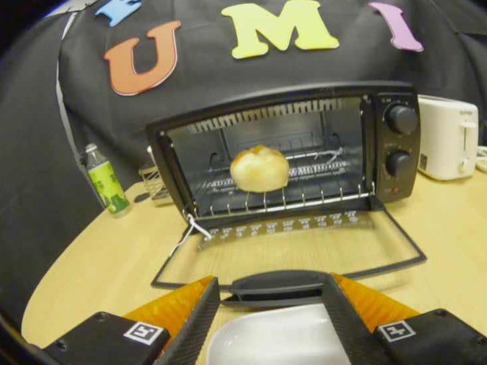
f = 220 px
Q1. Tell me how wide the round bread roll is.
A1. The round bread roll: about 6.9cm.

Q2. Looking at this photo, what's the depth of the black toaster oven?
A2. The depth is 43.1cm.

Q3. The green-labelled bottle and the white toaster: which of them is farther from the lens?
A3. The green-labelled bottle is further away.

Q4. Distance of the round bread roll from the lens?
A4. 24.1cm from the camera.

